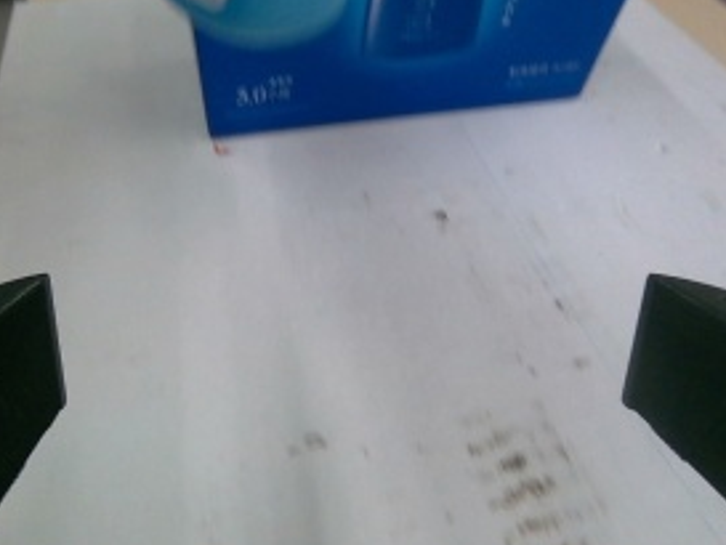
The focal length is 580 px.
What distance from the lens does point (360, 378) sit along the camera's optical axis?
0.851 ft

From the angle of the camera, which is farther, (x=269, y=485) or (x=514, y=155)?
(x=514, y=155)

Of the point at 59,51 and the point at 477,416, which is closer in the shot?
the point at 477,416

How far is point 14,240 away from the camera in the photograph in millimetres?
287

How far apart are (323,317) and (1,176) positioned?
21.2 cm

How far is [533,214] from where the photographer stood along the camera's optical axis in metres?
0.331

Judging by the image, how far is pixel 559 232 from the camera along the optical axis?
1.065 feet

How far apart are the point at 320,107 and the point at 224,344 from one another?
16.3cm

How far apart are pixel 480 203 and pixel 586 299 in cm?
7.6

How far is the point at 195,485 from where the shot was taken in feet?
0.731

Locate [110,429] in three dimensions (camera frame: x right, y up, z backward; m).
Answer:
(-0.106, -0.066, -0.232)

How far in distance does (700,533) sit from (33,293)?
0.821 ft

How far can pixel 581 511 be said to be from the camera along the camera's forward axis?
0.234 metres

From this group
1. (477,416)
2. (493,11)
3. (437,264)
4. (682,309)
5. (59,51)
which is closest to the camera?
(682,309)

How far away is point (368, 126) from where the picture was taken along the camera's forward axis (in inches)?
14.47

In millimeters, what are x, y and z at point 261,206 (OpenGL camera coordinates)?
(-57, 37, -318)

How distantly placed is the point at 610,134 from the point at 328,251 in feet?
0.666

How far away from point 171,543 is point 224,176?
0.651ft

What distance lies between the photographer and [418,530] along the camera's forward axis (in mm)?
223

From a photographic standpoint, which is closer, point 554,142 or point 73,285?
point 73,285

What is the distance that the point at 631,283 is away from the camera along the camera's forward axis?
12.09 inches

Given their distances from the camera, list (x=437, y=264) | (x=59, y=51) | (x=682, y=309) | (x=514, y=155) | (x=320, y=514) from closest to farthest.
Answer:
1. (x=682, y=309)
2. (x=320, y=514)
3. (x=437, y=264)
4. (x=514, y=155)
5. (x=59, y=51)

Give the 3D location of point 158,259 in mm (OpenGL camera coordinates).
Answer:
(-106, 7, -289)
